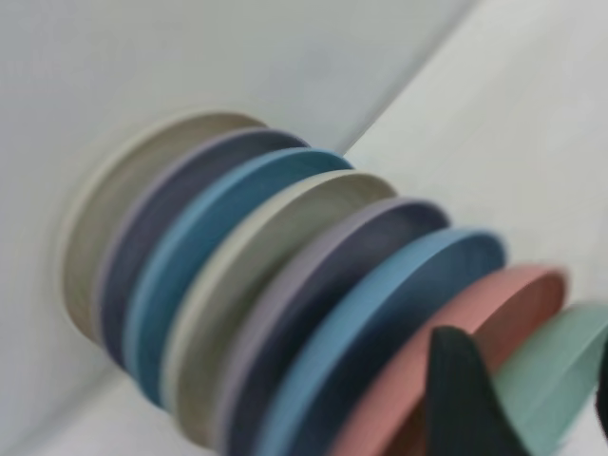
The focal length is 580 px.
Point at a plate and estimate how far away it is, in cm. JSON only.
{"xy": [313, 282], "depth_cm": 28.2}
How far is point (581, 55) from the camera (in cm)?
53.2
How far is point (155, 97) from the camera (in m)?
0.352
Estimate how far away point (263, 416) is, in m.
0.306
